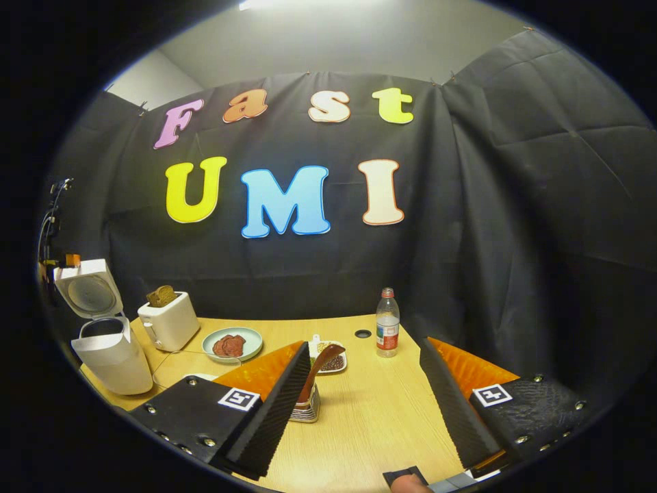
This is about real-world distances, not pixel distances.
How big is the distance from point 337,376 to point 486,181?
918 mm

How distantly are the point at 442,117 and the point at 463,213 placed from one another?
586 millimetres

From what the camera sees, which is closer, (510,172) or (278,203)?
(510,172)

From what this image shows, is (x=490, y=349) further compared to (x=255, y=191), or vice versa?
(x=255, y=191)

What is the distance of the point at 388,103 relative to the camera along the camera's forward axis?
85.4 centimetres

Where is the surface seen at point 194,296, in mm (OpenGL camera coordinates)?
(-609, -241, -835)

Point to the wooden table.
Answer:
[374, 424]

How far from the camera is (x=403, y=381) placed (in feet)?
1.389

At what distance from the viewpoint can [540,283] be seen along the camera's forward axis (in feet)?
1.432

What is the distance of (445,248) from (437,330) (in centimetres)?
41.7

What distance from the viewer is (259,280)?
88.3cm

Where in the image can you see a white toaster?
(169,322)

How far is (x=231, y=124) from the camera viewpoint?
0.816 metres

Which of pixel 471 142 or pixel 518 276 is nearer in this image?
pixel 518 276

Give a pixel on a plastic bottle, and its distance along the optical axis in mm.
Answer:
[387, 322], 528 mm

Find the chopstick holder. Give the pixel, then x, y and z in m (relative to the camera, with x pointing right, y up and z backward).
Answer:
(306, 409), at (-0.058, -0.343, -0.305)

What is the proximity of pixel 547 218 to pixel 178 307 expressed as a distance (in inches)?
48.53

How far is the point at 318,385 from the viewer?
44.6 cm

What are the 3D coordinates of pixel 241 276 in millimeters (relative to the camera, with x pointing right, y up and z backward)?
(-368, -141, -873)

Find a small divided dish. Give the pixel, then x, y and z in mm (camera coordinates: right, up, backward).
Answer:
[338, 363], at (16, -359, -525)

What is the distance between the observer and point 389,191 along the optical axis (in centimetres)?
87.0

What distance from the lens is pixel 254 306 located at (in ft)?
2.908
